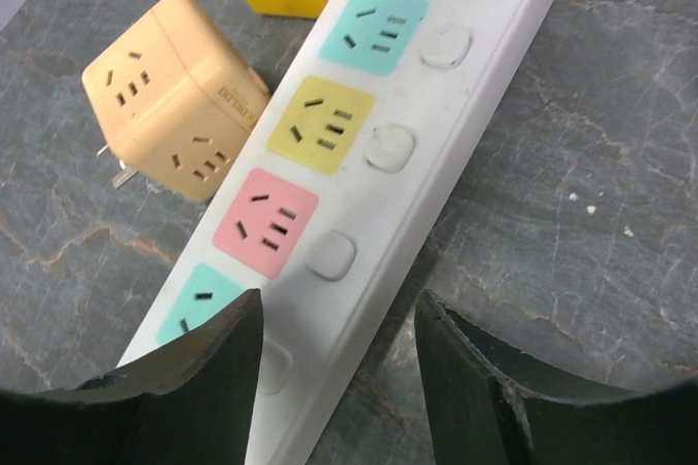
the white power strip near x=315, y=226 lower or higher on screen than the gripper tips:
Higher
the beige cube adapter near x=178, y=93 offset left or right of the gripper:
Left by 5.8 centimetres
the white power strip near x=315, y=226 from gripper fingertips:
2.6 centimetres
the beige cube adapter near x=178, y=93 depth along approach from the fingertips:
6.3 centimetres
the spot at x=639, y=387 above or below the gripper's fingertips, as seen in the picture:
Below
